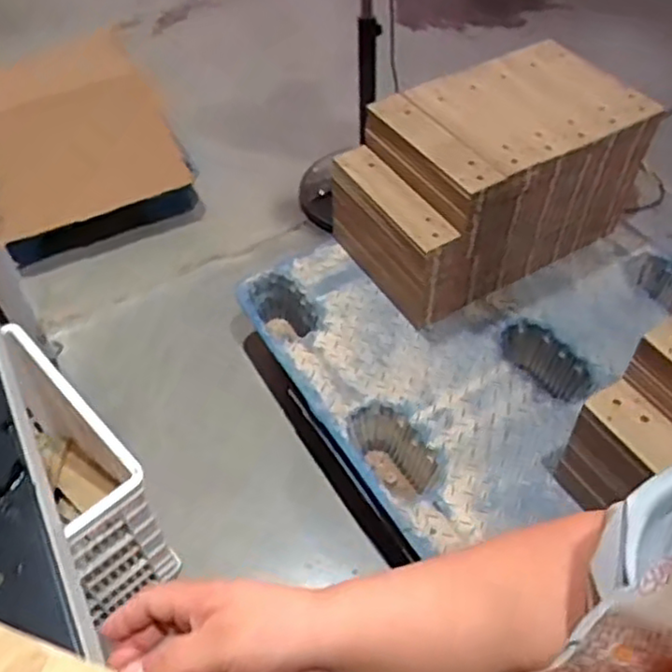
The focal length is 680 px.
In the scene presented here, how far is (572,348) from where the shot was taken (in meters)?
1.510

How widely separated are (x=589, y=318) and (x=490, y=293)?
0.775ft

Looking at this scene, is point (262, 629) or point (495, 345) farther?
point (495, 345)

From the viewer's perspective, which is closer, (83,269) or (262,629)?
(262,629)

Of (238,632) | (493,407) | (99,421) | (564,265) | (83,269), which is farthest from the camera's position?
(83,269)

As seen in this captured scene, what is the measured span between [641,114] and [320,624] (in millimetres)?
1424

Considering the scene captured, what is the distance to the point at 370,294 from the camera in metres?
1.622

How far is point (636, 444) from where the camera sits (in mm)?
1086

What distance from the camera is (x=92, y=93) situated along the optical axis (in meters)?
1.787

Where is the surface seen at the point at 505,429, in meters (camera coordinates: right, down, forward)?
(0.345, 0.190, 1.386)

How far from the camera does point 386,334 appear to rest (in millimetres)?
1557

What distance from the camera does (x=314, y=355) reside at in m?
1.505

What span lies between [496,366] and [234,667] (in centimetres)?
120.3

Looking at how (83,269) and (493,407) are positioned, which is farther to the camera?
(83,269)

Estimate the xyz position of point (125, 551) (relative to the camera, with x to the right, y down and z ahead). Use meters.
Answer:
(-0.377, 0.387, 1.227)

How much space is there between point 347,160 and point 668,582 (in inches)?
53.57

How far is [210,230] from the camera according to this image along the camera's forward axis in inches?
80.48

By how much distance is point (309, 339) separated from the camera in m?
1.542

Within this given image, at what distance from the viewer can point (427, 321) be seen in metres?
1.528

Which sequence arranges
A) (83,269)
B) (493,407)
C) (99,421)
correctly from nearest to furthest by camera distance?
(99,421)
(493,407)
(83,269)

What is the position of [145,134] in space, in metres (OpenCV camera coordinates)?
(-0.530, -0.562, 1.875)

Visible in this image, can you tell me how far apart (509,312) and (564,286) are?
17.7 cm

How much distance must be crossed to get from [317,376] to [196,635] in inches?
43.74
